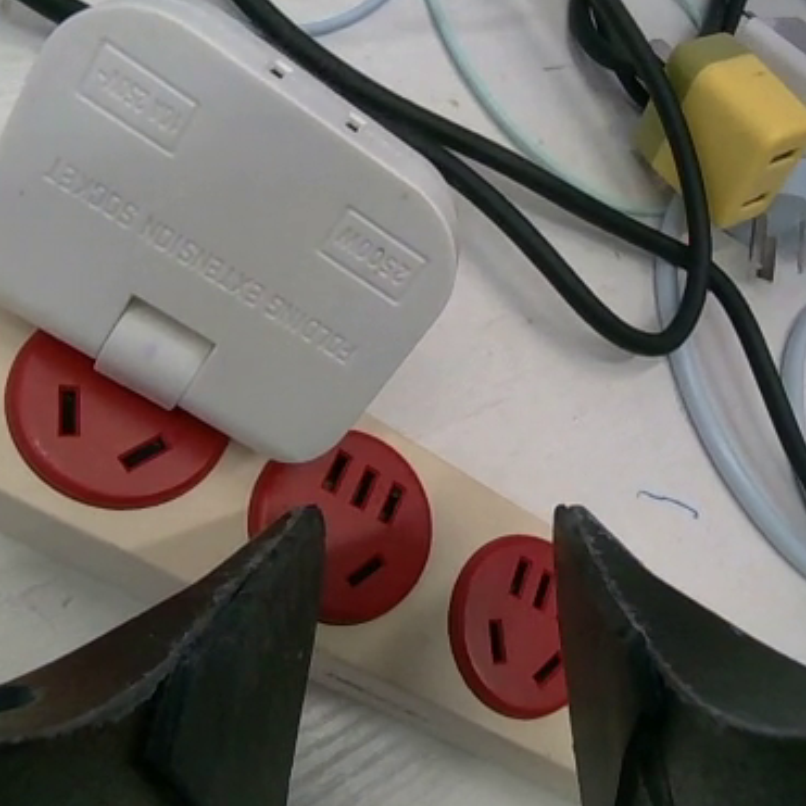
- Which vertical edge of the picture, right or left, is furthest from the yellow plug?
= left
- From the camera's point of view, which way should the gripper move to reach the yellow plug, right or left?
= right
